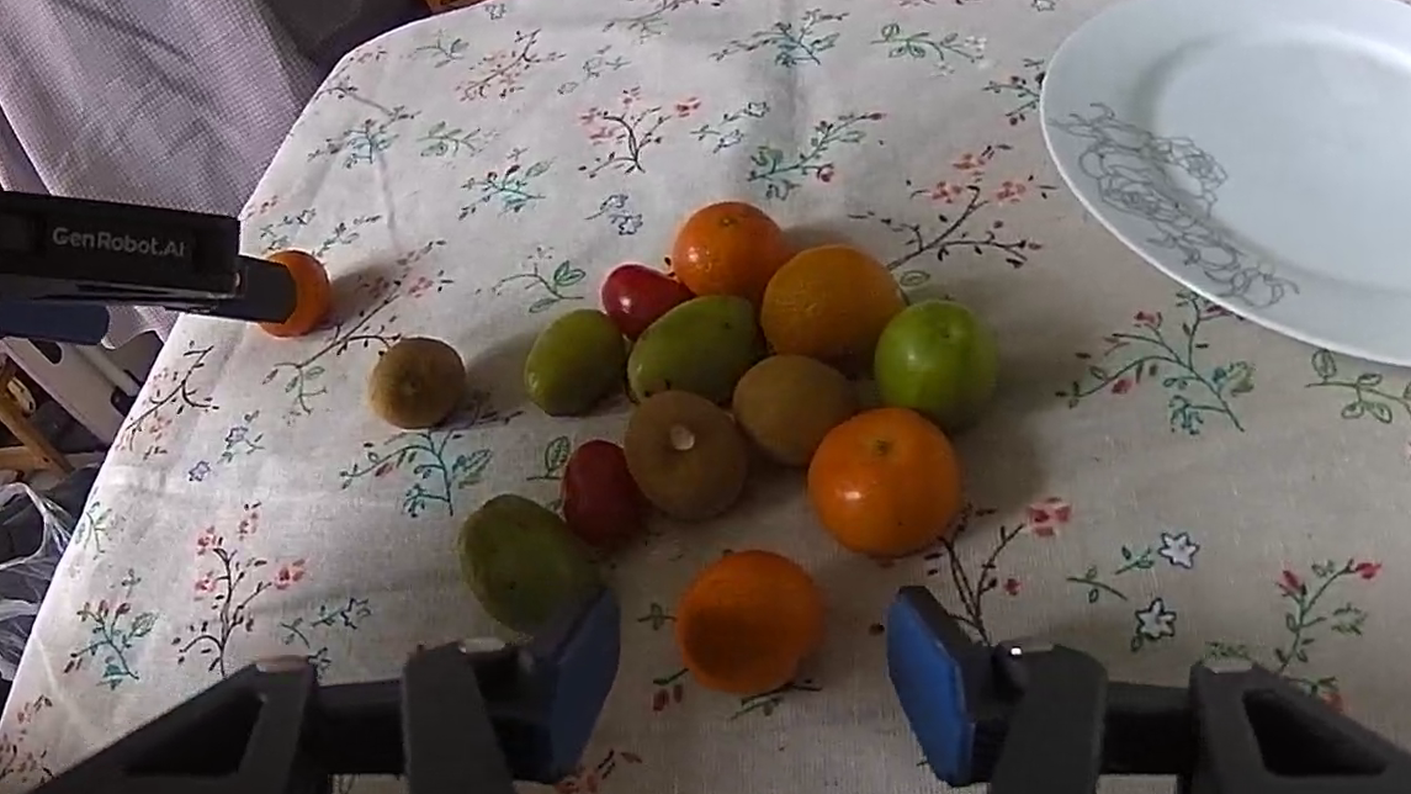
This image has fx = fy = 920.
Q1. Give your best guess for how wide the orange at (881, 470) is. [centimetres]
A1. Around 3.2 centimetres across.

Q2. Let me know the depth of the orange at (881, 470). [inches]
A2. About 7.4 inches.

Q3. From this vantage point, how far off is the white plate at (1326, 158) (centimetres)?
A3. 24.0 centimetres from the camera.

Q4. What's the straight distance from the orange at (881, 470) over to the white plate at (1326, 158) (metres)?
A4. roughly 0.185 metres

